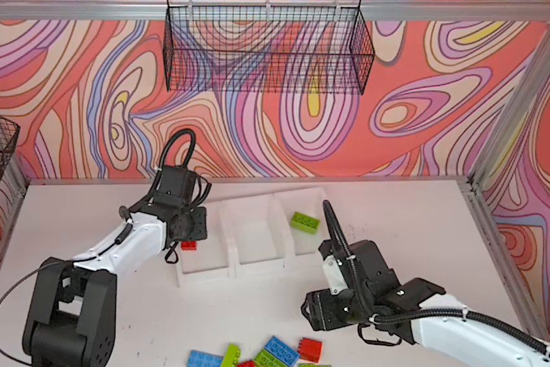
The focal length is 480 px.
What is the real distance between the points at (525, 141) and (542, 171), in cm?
9.7
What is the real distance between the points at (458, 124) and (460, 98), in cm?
7.3
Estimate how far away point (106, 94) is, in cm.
109.2
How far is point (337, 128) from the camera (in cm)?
118.2
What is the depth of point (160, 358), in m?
0.926
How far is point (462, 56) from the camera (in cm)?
103.4
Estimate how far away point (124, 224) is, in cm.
67.7
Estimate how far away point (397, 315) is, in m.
0.632
